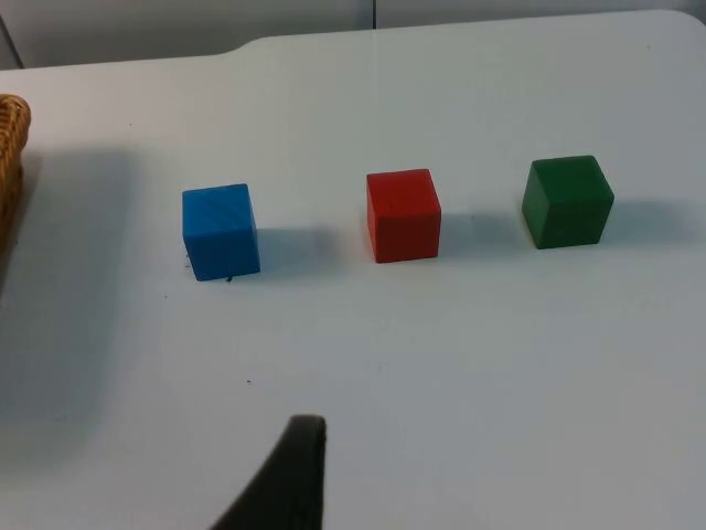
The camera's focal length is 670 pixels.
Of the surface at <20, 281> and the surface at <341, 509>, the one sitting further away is the surface at <20, 281>.
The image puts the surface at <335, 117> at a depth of sixty-five centimetres.
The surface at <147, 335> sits forty-eight centimetres from the camera.
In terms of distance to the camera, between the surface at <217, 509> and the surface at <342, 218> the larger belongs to the surface at <342, 218>.
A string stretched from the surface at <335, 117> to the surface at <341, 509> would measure thirty-nine centimetres.
